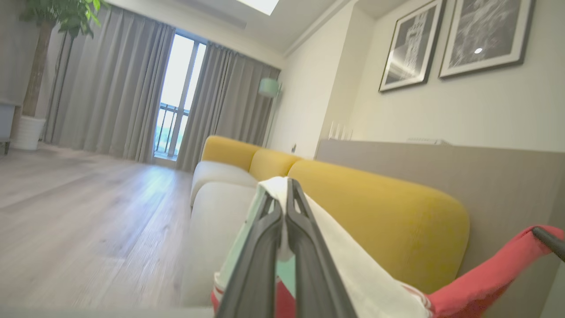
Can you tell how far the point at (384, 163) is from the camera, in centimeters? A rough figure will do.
approx. 124 cm
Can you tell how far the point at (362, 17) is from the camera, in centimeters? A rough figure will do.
approx. 194 cm
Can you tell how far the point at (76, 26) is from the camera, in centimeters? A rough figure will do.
approx. 207 cm
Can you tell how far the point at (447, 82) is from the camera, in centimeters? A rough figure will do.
approx. 125 cm
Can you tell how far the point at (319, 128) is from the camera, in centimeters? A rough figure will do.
approx. 200 cm
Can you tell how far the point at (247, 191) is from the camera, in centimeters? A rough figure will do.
approx. 140 cm
